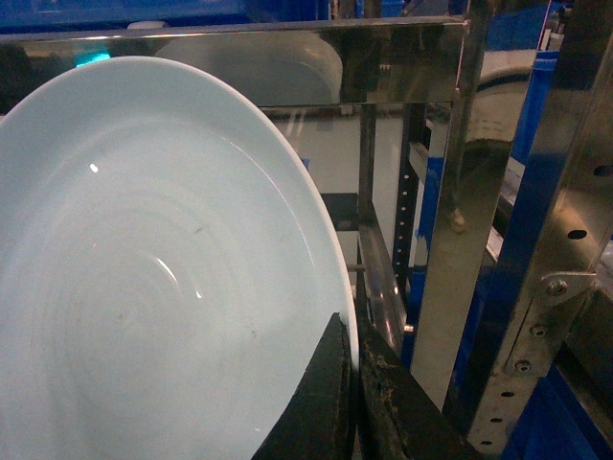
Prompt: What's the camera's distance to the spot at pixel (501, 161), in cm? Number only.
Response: 22.2

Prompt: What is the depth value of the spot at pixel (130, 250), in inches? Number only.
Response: 5.3

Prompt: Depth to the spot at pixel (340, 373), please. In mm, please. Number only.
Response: 76

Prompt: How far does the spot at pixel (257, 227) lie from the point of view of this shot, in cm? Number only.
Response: 11.5

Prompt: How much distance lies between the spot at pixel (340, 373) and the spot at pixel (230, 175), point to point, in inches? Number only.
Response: 2.8

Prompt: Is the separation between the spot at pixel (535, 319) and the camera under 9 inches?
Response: no

